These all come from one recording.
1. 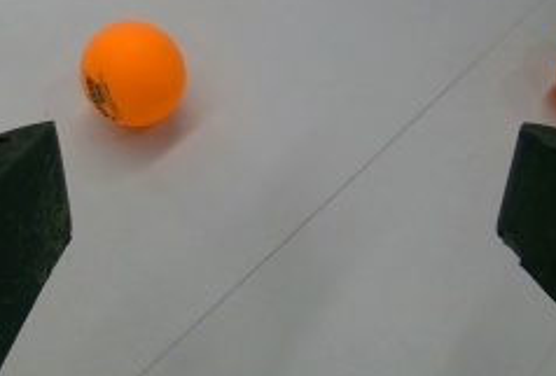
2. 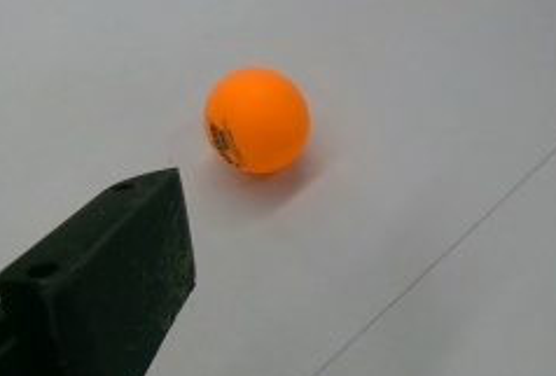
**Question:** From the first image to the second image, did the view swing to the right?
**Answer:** no

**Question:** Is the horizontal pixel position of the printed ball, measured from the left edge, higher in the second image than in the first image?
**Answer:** yes

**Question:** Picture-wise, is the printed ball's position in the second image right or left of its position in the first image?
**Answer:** right

